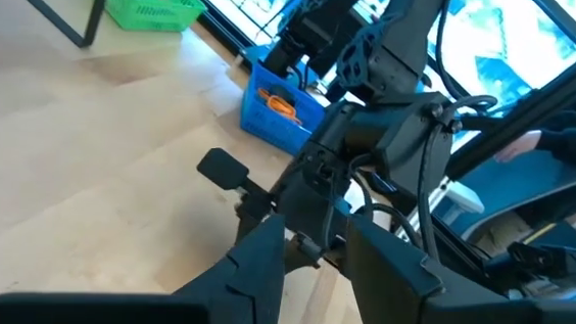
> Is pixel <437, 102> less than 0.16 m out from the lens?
no
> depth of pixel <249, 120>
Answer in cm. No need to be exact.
48 cm
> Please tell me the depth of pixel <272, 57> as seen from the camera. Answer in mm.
615 mm
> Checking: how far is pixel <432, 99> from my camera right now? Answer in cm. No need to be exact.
25 cm
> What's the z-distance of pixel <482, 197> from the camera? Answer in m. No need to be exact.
1.41 m
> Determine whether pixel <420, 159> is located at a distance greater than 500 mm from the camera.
no
